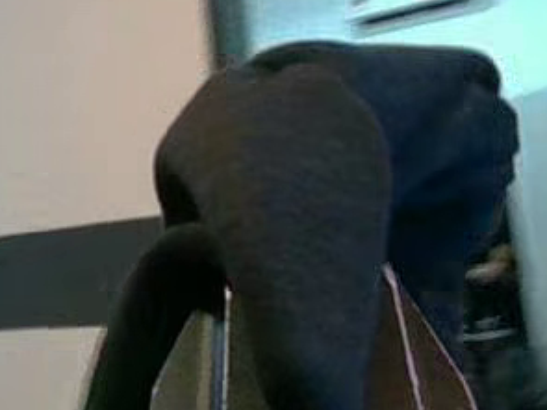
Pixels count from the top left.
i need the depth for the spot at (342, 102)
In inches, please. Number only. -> 4
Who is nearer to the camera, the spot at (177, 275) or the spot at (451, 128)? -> spot at (177, 275)
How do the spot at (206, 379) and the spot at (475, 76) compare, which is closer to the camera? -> spot at (206, 379)
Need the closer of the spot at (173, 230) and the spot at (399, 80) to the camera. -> spot at (173, 230)
